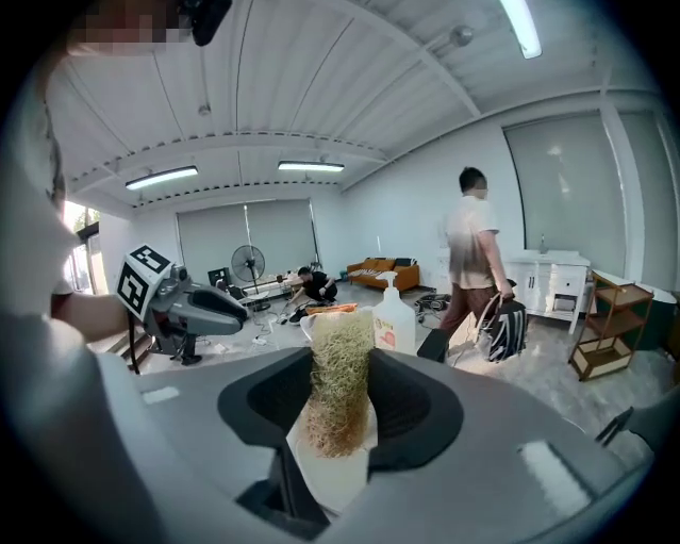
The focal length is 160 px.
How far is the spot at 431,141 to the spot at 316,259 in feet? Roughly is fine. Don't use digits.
twelve feet
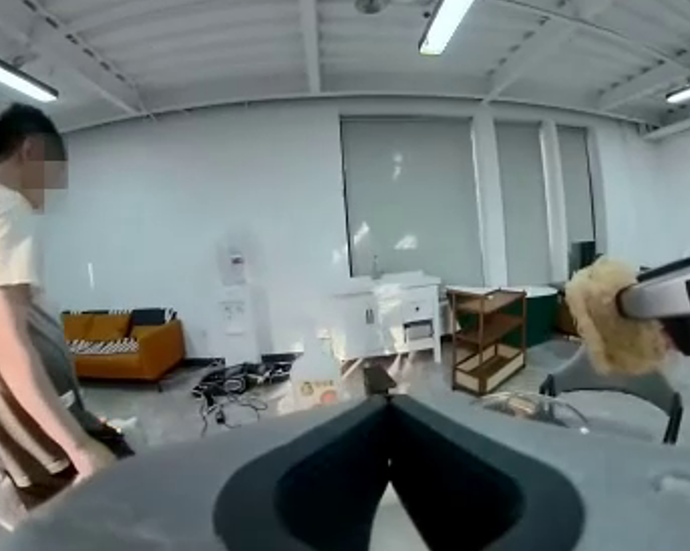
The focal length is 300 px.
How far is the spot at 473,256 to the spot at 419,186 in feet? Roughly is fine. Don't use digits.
three feet
